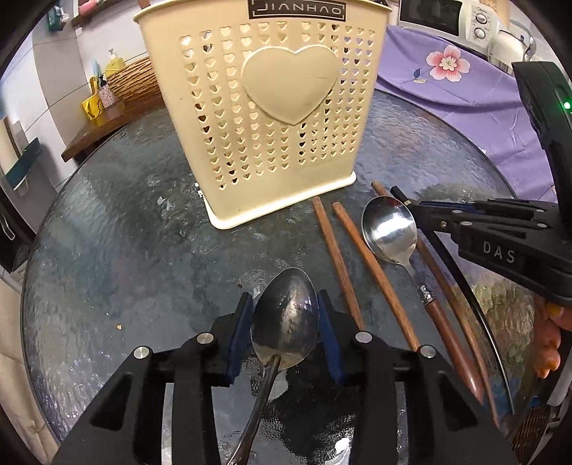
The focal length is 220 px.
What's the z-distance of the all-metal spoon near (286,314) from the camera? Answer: Approx. 10.9 cm
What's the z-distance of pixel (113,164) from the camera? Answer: Approx. 25.6 cm
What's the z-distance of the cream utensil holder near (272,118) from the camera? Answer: Approx. 11.0 cm
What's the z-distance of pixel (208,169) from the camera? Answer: Approx. 11.9 cm
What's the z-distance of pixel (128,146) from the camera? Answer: Approx. 28.4 cm
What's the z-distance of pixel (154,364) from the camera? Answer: Approx. 6.1 cm
